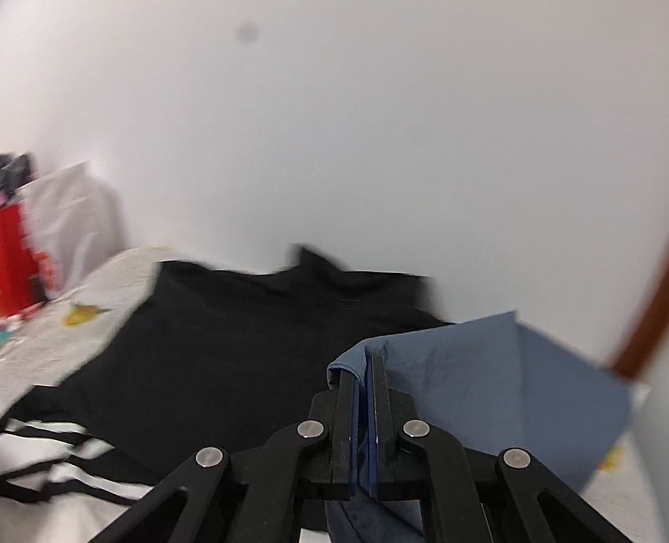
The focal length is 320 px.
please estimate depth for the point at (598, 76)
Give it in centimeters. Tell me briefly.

The point at (598, 76) appears at a camera distance of 30.3 cm.

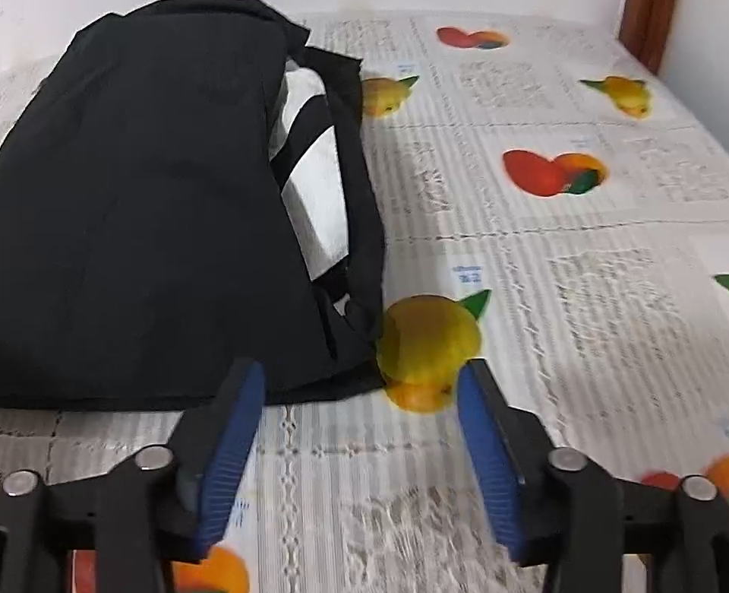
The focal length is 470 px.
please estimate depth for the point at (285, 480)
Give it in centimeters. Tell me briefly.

The point at (285, 480) appears at a camera distance of 19.1 cm.

